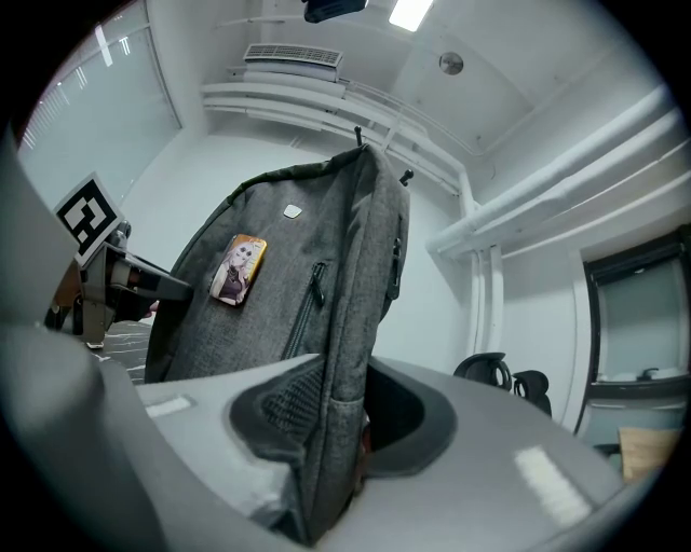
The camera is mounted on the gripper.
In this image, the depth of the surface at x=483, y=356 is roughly 471 mm.
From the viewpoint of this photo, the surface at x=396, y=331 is 1187 mm away.
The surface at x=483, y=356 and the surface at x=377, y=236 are 695 mm apart.
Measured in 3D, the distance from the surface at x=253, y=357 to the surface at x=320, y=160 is 1682 mm.
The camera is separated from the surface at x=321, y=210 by 181 mm.
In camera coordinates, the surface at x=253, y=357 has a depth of 126 mm.
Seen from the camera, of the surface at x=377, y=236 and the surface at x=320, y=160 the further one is the surface at x=320, y=160.
